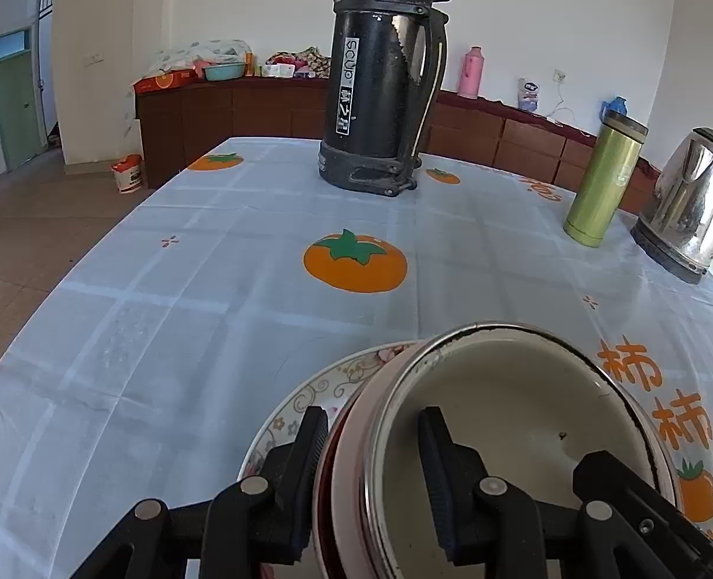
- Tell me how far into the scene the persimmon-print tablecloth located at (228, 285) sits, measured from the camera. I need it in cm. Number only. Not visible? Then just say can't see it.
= 27.3
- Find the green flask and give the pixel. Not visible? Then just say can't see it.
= (605, 179)
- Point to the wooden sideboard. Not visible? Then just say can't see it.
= (251, 109)
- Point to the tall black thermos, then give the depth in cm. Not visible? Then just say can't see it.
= (386, 74), 34.7 centimetres
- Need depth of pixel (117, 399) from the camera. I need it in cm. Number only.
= 18.1
